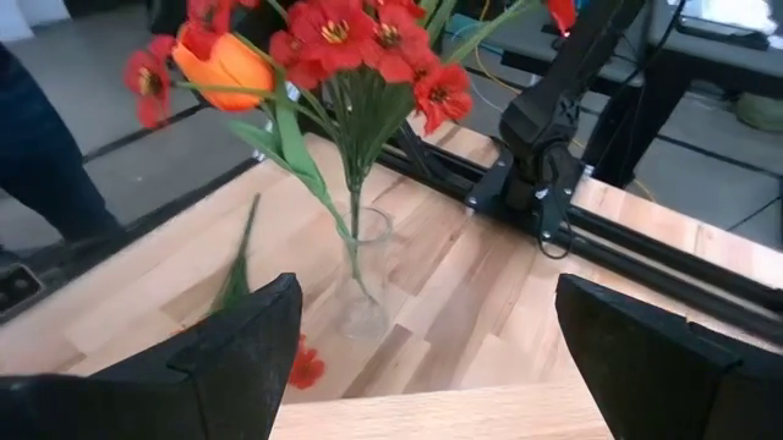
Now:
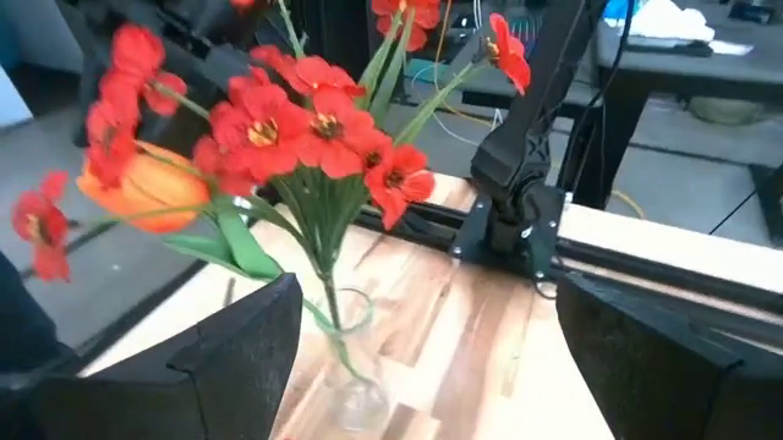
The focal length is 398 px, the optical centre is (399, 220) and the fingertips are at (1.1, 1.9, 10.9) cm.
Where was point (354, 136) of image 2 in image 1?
[409, 49]
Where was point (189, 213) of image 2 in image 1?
[255, 97]
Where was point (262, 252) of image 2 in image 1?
[306, 151]
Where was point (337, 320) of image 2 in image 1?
[356, 232]
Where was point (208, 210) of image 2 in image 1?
[270, 98]
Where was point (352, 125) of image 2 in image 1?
[410, 38]
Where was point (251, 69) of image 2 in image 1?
out of view
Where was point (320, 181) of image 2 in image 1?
[371, 86]
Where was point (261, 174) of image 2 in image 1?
[328, 66]
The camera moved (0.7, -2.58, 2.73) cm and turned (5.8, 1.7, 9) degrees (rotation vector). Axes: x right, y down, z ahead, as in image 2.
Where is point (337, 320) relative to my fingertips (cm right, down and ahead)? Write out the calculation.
Match in image 1: (356, 232)
Lens distortion: small
Without the rotation = (356, 232) rotated by (-5.8, -1.7, -9) degrees = (349, 280)
Parallax in y = 280 - 320 = -40 px
Pixels from centre = 280 - 220 = 60 px
Depth = (focal length * move down - pixels from centre * move ahead) / parallax = (398 * (-2.58) - 60 * 2.73) / (-40) = (-1026.84 - 163.8) / (-40) = -1190.64 / (-40) = 29.8 cm
Right of the camera = (x - centre x) * depth / focal length = (337 - 399) * 29.8 / 398 = -4.6 cm
Down from the camera = (y - centre y) * depth / focal length = (320 - 220) * 29.8 / 398 = 7.5 cm
Offset = (right, down, depth) - fingertips = (-4.6, 7.5, 29.8) - (1.1, 1.9, 10.9) = (-5.7, 5.6, 18.9) cm
Is that point where the fingertips would close? no
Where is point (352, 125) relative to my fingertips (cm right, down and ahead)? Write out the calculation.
Match in image 1: (410, 38)
Lens distortion: small
Without the rotation = (410, 38) rotated by (-5.8, -1.7, -9) degrees = (374, 86)
Parallax in y = 86 - 125 = -39 px
Pixels from centre = 86 - 220 = -134 px
Depth = (focal length * move down - pixels from centre * move ahead) / parallax = (398 * (-2.58) - (-134) * 2.73) / (-39) = (-1026.84 - (-365.82)) / (-39) = -661.02 / (-39) = 16.9 cm
Right of the camera = (x - centre x) * depth / focal length = (352 - 399) * 16.9 / 398 = -2.0 cm
Down from the camera = (y - centre y) * depth / focal length = (125 - 220) * 16.9 / 398 = -4.0 cm
Offset = (right, down, depth) - fingertips = (-2.0, -4.0, 16.9) - (1.1, 1.9, 10.9) = (-3.1, -5.9, 6.0) cm
Is that point where the fingertips would close? no
